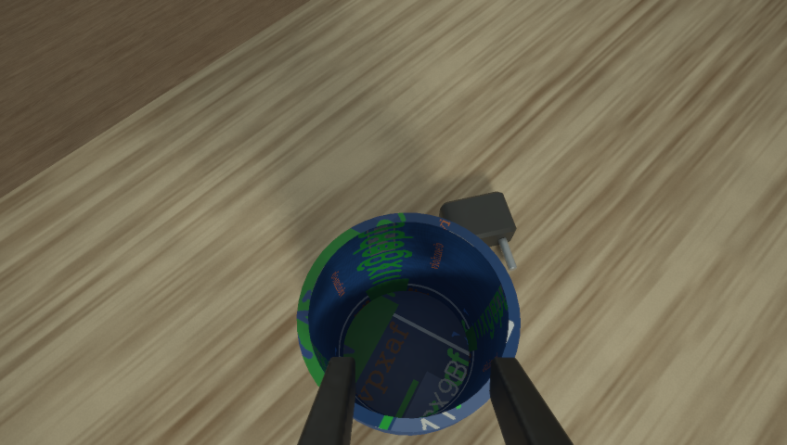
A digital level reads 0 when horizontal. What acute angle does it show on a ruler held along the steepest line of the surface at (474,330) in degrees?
81 degrees

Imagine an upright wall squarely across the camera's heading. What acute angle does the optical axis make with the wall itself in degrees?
27 degrees

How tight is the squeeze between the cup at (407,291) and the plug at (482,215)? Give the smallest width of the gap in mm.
13 mm

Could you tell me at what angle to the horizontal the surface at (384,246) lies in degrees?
89 degrees

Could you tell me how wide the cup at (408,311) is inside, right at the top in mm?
67 mm

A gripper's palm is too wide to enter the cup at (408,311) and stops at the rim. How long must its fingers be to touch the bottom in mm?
64 mm

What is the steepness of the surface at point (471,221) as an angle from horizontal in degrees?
0 degrees

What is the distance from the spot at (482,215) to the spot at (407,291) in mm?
52 mm

